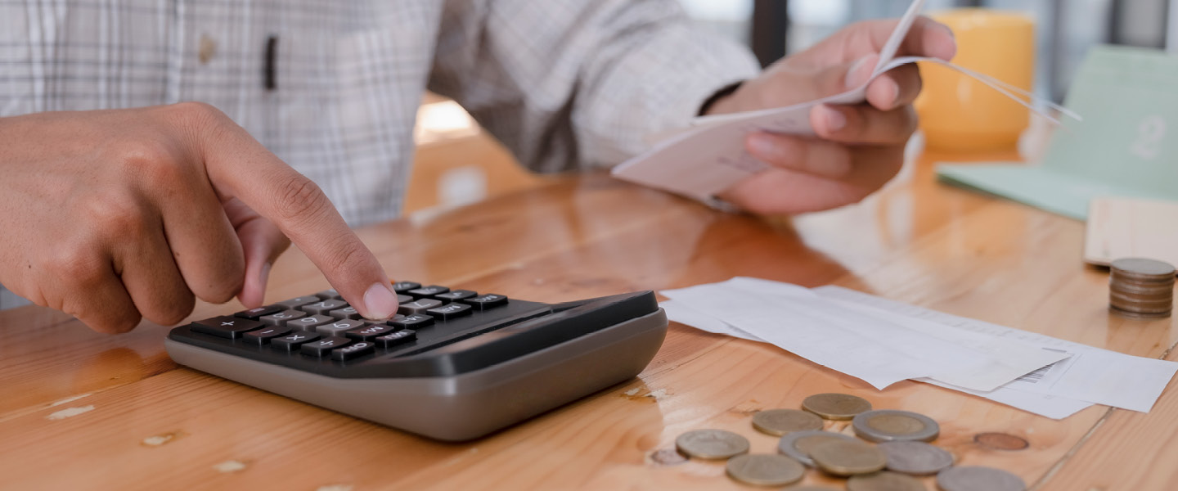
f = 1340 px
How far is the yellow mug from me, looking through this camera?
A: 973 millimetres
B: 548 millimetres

A

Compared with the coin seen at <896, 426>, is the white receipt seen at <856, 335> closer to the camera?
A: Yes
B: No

B

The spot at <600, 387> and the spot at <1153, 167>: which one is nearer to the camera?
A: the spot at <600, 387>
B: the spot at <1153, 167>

A

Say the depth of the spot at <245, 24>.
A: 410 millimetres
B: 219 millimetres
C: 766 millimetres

C

